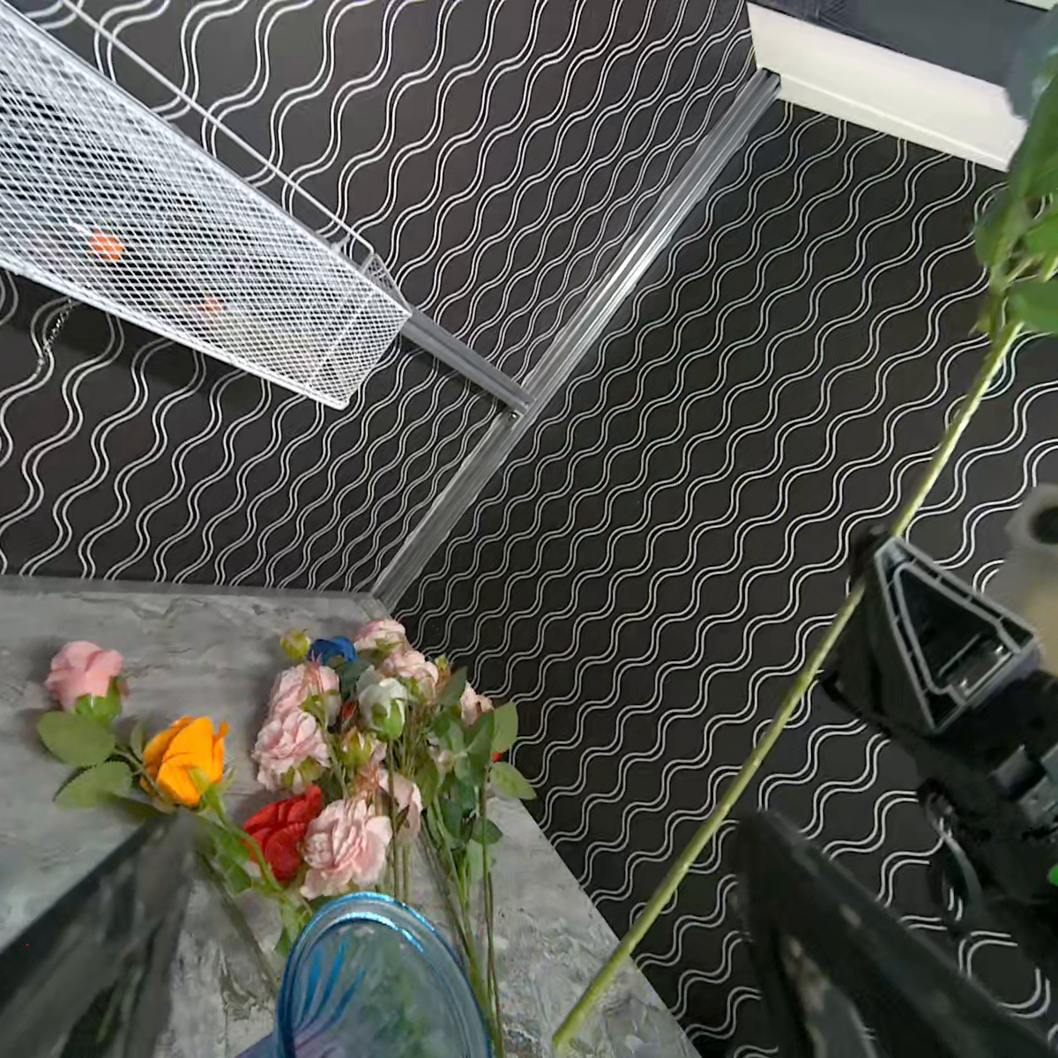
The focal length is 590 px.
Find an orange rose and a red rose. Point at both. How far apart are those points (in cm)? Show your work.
Orange rose: pixel (184, 751), depth: about 47.8 cm
Red rose: pixel (279, 824), depth: about 49.9 cm
Gap across the image: about 9.6 cm
Depth gap = 49.9 - 47.8 = 2.1 cm
Total distance = sqrt(gap across the image^2 + depth gap^2) = sqrt(9.6^2 + 2.1^2) = 9.8 cm
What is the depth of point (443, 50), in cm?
54.8
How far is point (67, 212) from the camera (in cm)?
33.4
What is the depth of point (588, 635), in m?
0.866
